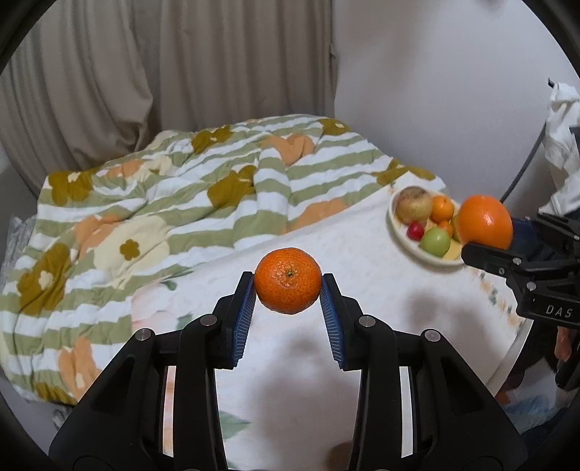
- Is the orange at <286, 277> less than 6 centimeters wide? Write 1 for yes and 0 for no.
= 1
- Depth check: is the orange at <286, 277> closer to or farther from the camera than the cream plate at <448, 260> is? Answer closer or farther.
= closer
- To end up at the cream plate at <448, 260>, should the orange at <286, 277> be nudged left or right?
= right
